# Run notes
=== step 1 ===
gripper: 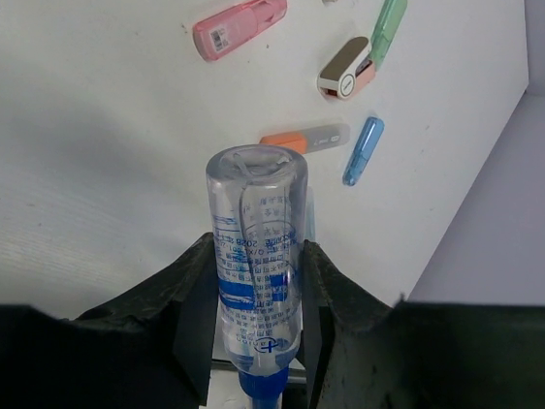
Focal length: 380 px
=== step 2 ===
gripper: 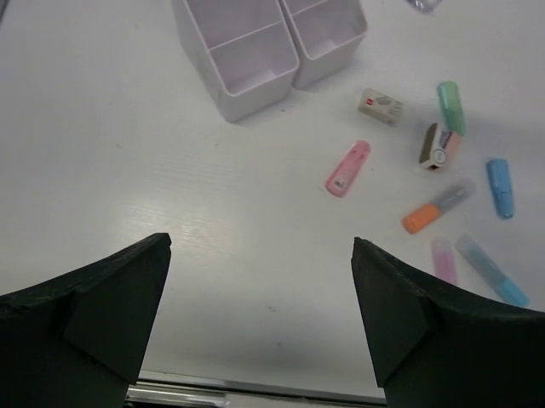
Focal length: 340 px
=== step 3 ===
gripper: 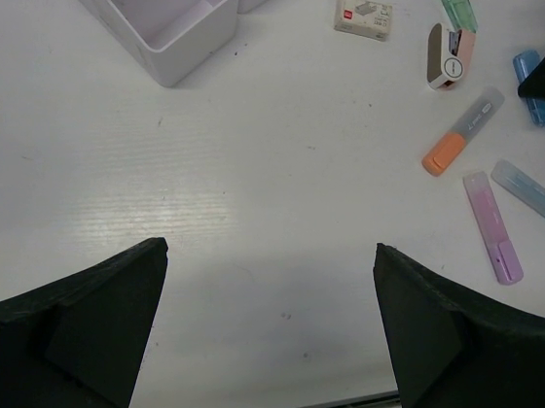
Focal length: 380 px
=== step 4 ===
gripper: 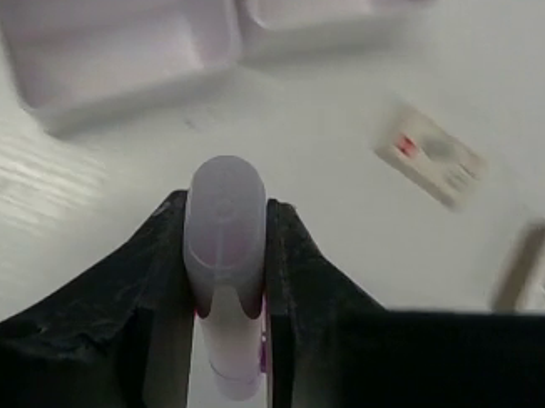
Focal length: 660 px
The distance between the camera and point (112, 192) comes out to 13.1 inches.
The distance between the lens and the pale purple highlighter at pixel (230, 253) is 4.3 inches.
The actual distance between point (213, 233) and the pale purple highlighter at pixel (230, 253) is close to 0.3 inches.
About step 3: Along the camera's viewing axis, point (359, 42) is 15.3 inches out.
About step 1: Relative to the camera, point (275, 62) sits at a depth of 12.8 inches.
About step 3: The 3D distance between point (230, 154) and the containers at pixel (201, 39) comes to 4.0 inches.
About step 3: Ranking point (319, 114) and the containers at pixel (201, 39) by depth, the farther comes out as point (319, 114).
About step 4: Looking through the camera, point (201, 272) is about 3.9 inches away.
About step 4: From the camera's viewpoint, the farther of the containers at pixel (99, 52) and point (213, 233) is the containers at pixel (99, 52).
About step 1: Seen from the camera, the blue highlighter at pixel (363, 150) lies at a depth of 17.4 inches.
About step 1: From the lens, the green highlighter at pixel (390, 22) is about 15.4 inches away.
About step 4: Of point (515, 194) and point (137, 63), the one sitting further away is point (515, 194).
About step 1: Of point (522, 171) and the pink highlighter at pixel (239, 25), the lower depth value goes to the pink highlighter at pixel (239, 25).
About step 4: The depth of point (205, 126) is 13.6 inches.
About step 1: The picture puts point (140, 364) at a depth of 2.4 inches.
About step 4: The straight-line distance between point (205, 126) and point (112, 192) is 2.3 inches.
